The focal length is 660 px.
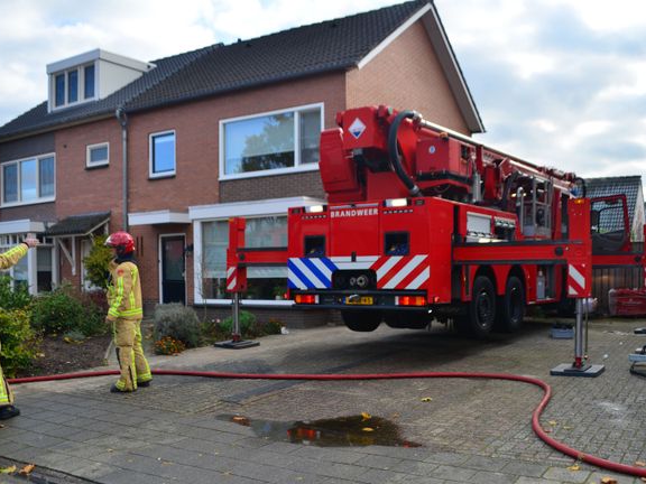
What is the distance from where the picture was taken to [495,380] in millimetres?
7340

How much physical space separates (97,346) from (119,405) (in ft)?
13.6

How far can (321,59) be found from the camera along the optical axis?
14.4 metres

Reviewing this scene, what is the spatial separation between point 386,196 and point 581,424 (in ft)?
14.1

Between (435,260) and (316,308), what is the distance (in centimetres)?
176

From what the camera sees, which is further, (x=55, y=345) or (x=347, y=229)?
(x=55, y=345)

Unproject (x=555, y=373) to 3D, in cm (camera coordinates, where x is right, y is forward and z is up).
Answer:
(266, 750, -150)

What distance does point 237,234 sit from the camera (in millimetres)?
10289

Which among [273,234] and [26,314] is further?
[273,234]

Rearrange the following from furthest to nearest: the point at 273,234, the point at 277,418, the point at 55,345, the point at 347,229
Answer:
the point at 273,234
the point at 55,345
the point at 347,229
the point at 277,418

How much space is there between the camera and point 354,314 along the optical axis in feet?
31.5

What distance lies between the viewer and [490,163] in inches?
391

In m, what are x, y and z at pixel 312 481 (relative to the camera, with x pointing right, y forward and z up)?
(-0.07, 4.28, -1.56)

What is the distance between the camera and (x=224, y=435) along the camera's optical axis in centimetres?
545

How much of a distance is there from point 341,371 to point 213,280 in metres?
7.94

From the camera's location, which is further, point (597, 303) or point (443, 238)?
point (597, 303)

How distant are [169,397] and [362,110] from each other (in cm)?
439

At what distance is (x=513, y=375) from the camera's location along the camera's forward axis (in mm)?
7258

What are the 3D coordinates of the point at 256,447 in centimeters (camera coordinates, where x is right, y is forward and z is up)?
(-52, 507, -159)

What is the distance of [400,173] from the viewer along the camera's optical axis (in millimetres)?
8617

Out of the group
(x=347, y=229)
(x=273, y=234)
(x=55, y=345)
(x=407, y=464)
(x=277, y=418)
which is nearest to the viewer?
(x=407, y=464)

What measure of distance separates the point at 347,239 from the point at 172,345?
11.6 ft

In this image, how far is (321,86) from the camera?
45.7 ft
